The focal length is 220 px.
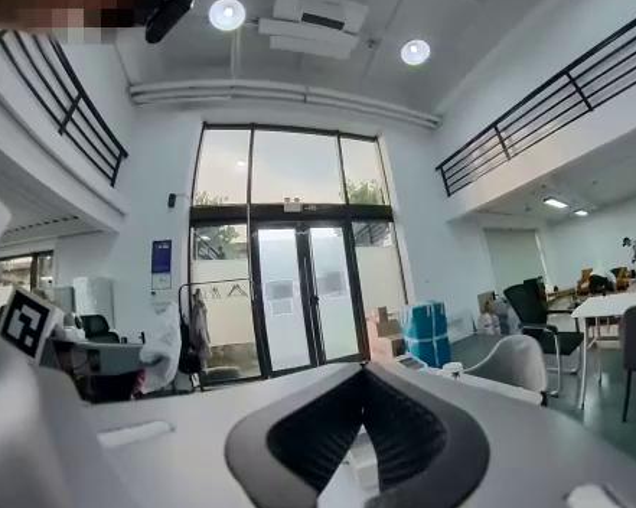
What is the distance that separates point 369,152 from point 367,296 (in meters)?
2.913

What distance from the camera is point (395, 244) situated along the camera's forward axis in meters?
3.767

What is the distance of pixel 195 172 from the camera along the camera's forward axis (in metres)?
3.341

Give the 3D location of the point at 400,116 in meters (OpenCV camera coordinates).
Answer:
(1.562, -2.848, 3.798)

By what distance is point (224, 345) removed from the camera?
2909mm

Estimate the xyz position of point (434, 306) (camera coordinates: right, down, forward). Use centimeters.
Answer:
(139.9, 65.3, 235.0)

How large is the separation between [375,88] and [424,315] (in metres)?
4.648

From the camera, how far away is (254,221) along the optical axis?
337.0cm

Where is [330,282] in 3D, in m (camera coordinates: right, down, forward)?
(0.197, 0.443, 3.422)

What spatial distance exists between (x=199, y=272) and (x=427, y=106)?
5.415m

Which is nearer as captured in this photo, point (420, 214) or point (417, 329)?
point (417, 329)

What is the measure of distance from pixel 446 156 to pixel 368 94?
2.090 m

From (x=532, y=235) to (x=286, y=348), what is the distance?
6.899m

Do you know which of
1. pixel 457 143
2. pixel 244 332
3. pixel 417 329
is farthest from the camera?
pixel 457 143

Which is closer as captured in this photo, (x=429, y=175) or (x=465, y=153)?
(x=465, y=153)

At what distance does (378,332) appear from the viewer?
9.488 ft

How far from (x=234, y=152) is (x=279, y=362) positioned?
11.309 ft

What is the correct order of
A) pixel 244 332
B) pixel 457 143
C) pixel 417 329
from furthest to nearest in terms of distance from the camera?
pixel 457 143
pixel 244 332
pixel 417 329

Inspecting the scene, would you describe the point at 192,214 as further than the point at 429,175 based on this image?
No

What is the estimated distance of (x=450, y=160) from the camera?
3.597 metres

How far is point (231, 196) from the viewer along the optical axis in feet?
11.169

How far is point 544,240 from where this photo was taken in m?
4.175

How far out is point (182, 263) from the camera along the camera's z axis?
2876 mm
